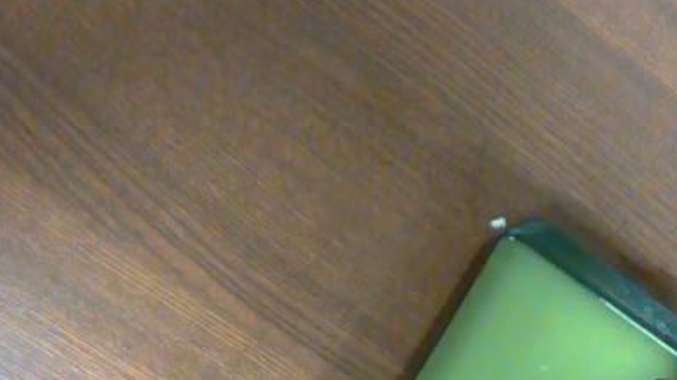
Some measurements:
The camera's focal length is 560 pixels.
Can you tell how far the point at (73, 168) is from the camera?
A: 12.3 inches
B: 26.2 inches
A: 12.3 inches
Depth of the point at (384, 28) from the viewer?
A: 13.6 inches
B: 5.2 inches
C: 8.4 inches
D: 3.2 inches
A: 13.6 inches
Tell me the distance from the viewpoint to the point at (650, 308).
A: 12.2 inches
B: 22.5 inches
A: 12.2 inches
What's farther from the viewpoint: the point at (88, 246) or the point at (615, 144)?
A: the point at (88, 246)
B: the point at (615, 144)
B: the point at (615, 144)
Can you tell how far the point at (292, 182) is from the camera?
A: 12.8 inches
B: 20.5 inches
A: 12.8 inches
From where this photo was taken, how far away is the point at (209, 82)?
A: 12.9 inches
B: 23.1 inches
A: 12.9 inches
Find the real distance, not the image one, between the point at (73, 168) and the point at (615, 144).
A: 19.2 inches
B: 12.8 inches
B: 12.8 inches
